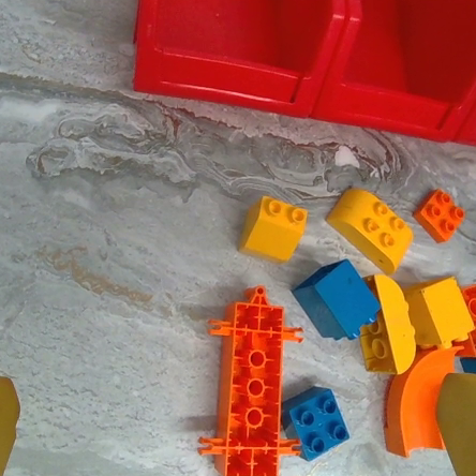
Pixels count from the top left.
Going sideways from the right border of the picture to the small blue brick @ <335, 297>, would the path cross the orange brick @ <436, 213>'s horizontal position? -> Yes
Reading the picture as a north-up map, is the small blue brick @ <335, 297> further south than the orange brick @ <436, 213>? -> Yes
A guess about which side of the orange brick @ <436, 213> the small blue brick @ <335, 297> is on turned out incorrect. Which side was guessed, right or left? -> Right
